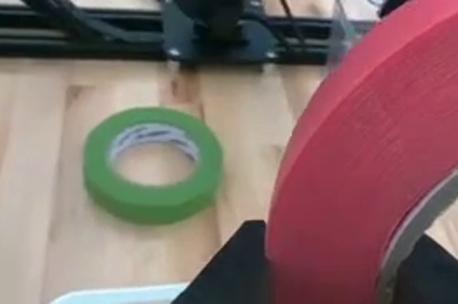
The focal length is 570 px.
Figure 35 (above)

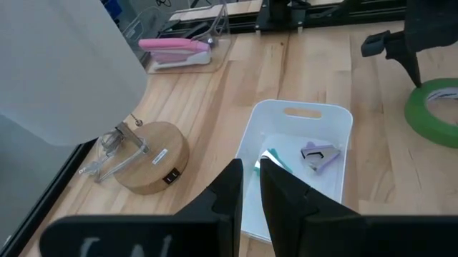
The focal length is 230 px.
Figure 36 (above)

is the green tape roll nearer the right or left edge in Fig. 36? right
